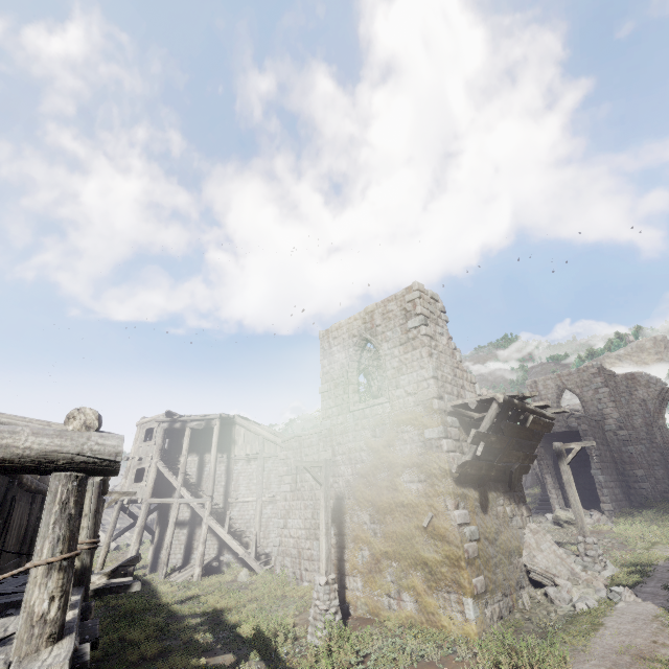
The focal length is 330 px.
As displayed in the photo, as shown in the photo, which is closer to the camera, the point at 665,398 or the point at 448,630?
the point at 448,630

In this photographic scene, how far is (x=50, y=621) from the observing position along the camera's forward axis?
3.65 metres

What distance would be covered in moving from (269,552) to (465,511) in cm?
1666

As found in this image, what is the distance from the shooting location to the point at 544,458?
2509cm

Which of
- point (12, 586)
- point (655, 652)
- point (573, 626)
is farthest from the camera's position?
point (573, 626)

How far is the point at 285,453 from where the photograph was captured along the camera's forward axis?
18.7 metres

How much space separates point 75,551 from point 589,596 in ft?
44.3

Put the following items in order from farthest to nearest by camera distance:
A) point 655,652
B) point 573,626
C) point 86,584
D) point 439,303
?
point 439,303
point 573,626
point 655,652
point 86,584

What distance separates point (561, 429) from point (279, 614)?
74.0 ft

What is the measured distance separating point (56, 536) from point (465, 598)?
32.4ft

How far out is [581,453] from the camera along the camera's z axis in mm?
27453

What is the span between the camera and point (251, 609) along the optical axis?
542 inches

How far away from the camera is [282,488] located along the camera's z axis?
58.9ft

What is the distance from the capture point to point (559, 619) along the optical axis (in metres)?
9.39

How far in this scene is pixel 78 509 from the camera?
170 inches

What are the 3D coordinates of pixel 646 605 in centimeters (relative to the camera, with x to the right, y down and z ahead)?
(883, 768, 947)

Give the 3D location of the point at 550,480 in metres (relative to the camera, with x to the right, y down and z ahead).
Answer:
(15.87, 10.72, 24.59)

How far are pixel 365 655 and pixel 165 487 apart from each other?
20.7m

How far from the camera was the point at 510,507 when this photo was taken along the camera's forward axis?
12.4 meters

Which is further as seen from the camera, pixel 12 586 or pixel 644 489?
pixel 644 489

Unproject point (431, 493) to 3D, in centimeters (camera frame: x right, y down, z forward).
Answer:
(309, 509, 1069)

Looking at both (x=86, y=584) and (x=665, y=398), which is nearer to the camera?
(x=86, y=584)

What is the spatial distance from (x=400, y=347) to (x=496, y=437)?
4531 mm
